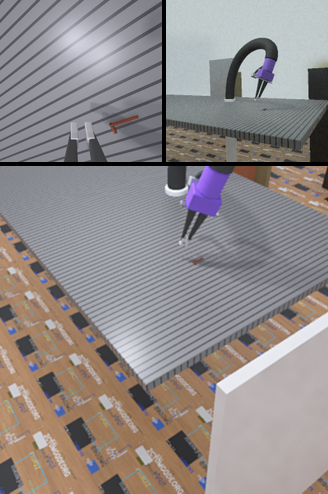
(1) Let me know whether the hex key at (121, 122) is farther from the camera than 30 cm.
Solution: No
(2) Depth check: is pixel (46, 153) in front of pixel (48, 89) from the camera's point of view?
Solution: No
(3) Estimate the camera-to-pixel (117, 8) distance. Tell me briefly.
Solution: Somewhere near 16.4 cm.
